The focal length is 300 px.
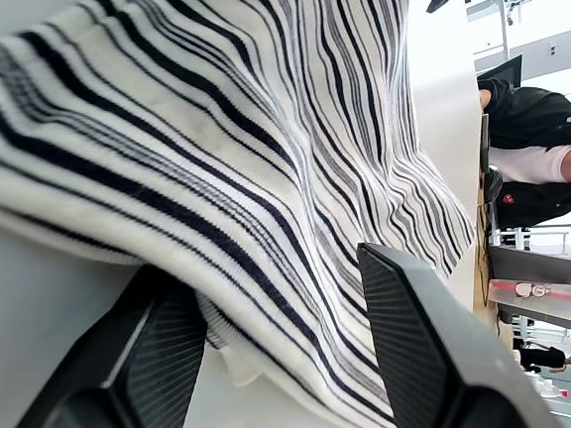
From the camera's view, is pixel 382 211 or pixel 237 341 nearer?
pixel 237 341

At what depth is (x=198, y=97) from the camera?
0.08 meters

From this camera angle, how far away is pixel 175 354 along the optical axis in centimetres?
6.6

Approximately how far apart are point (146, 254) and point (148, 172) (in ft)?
0.06

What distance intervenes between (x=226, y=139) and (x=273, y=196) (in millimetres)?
20

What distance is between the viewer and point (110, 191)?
0.06m

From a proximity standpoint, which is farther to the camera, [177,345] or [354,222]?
[354,222]

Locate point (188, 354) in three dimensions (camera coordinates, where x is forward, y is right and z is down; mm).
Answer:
(71, -23, 33)

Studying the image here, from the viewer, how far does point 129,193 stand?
0.06 m

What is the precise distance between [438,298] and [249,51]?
82 mm

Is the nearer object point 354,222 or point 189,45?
point 189,45

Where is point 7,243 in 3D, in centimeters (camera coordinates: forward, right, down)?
(6.2, -5.6, 0.6)

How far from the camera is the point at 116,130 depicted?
6.7 cm

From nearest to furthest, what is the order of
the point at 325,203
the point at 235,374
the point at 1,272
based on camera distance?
1. the point at 1,272
2. the point at 235,374
3. the point at 325,203

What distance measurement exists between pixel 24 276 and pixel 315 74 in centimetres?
12.1

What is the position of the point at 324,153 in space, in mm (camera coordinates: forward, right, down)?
(136, 18, -27)

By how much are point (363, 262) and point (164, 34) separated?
0.256 ft

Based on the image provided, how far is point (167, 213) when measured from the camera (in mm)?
65

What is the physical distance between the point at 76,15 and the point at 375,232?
147 mm

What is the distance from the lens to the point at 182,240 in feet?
0.22

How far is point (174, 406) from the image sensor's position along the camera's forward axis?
6.6cm

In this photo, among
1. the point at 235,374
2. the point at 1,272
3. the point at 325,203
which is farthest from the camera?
the point at 325,203

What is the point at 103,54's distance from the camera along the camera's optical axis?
72mm
